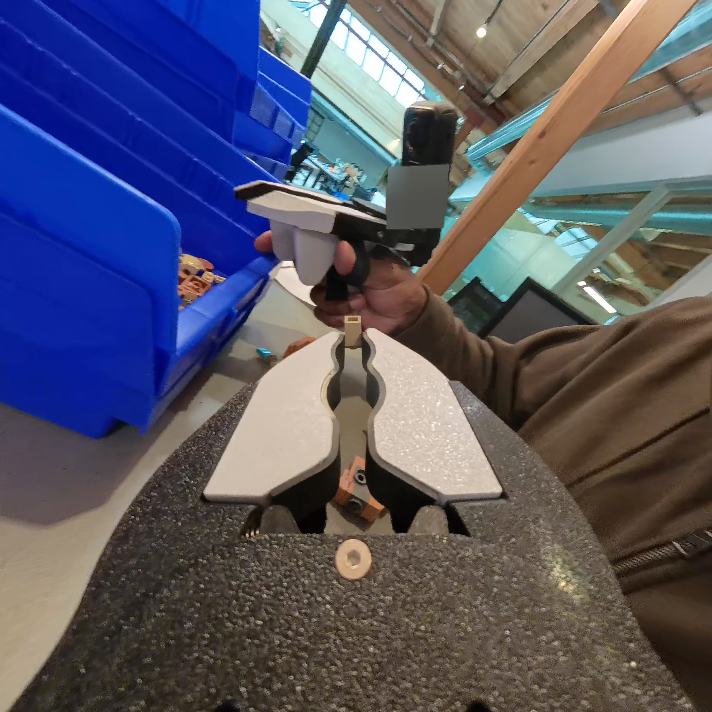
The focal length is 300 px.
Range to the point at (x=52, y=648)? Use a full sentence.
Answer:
The range from the camera to the point at (x=52, y=648) is 9.9 centimeters.
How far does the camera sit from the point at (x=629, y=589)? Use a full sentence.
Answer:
The point at (x=629, y=589) has a depth from the camera of 19.7 centimeters.
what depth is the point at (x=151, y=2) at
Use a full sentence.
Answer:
The camera sees the point at (x=151, y=2) at a depth of 21.8 centimeters.
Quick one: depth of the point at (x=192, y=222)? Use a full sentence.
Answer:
The depth of the point at (x=192, y=222) is 27.1 centimeters.
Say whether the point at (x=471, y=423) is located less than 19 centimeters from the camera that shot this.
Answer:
Yes.
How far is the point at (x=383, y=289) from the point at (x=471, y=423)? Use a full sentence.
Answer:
The distance from the point at (x=383, y=289) to the point at (x=471, y=423) is 20.5 centimeters.
